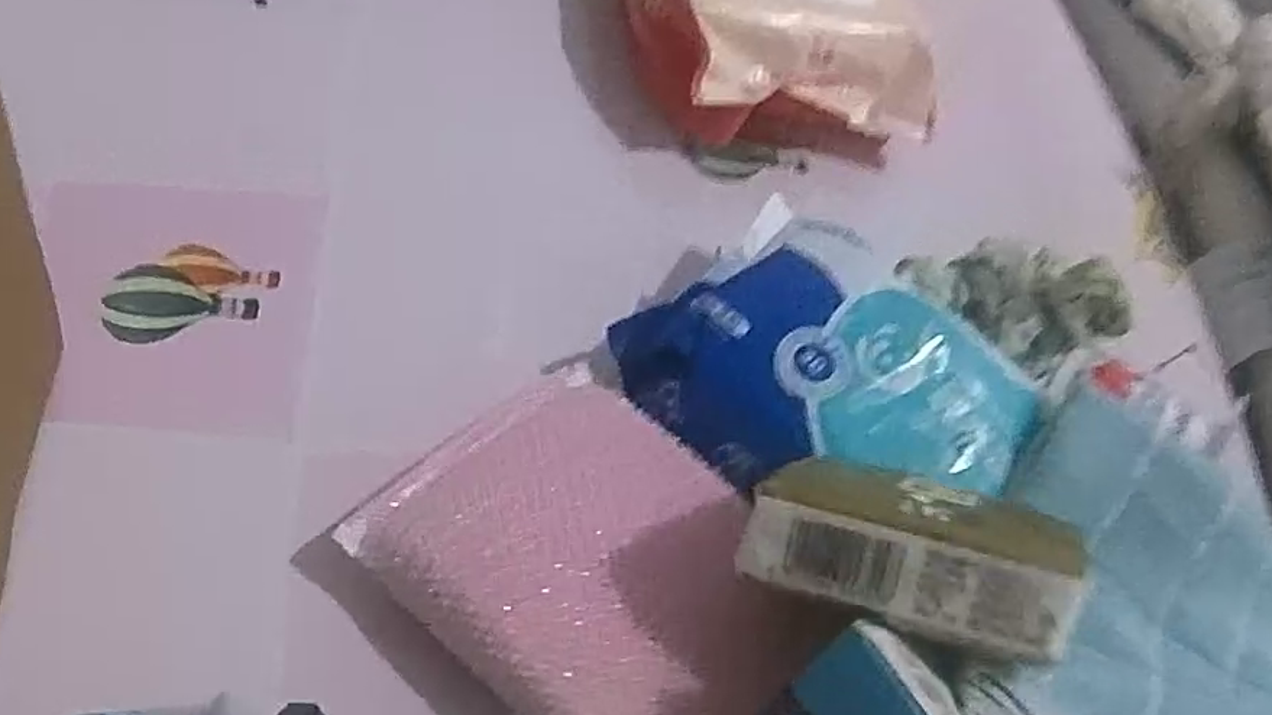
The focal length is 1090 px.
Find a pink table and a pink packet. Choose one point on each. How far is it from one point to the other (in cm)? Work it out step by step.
Pink table: at (281, 74), depth ≈ 37.1 cm
Pink packet: at (556, 566), depth ≈ 25.4 cm
Gap across the image ≈ 19.6 cm
Depth gap = 37.1 - 25.4 = 11.7 cm
Straight-line distance = sqrt(gap across the image^2 + depth gap^2) = sqrt(19.6^2 + 11.7^2) = 22.8 cm
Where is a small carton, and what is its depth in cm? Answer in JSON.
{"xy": [918, 559], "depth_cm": 21.7}
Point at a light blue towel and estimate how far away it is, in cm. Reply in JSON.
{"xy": [1193, 595], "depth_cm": 25.8}
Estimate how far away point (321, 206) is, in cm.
34.1
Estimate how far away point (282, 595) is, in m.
0.27
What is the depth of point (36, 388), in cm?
26.5
